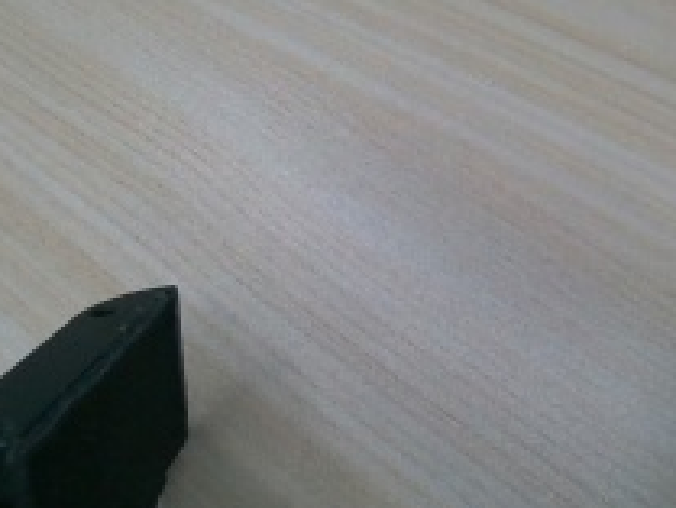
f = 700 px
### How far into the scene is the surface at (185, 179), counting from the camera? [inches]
~5.1 inches

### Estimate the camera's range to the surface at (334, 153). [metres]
~0.130 metres

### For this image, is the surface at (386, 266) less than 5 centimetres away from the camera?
Nope

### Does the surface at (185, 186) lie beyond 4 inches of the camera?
Yep

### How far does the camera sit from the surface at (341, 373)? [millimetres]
~109 millimetres

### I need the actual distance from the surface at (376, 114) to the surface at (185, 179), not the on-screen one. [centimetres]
~3.7 centimetres

